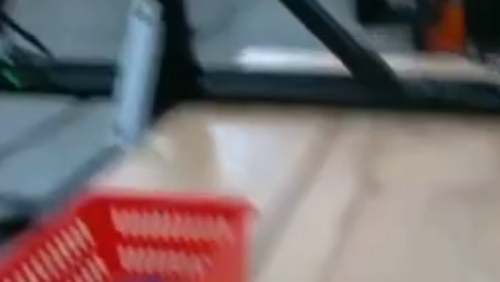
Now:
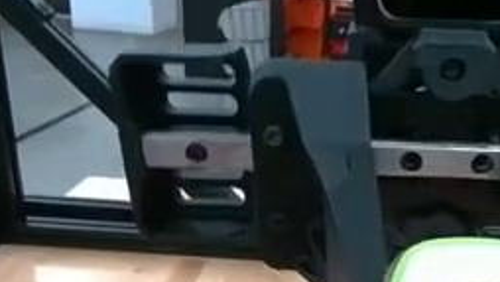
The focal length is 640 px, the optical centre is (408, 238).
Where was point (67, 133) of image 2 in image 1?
[223, 26]
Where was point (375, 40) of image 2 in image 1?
moved
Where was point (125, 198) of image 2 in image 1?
[281, 65]
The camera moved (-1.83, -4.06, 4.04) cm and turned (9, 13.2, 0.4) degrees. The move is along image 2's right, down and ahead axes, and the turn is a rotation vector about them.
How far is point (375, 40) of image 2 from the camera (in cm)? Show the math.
Match in image 1: it moved, so can't triangulate
Depth ~ 18.4 cm
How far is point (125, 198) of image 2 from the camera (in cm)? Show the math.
Match in image 1: (281, 65)
Lens distortion: small
Without the rotation = (281, 65) rotated by (-9, -13.2, -0.4) degrees = (123, 162)
Disparity in y = 162 - 198 = -36 px
Pixels from centre = 162 - 238 = -76 px
Depth = (focal length * move down - pixels from centre * move ahead) / disparity = (640 * (-4.06) - (-76) * 4.04) / (-36) = (-2598.4 - (-307.04)) / (-36) = -2291.36 / (-36) = 63.6 cm
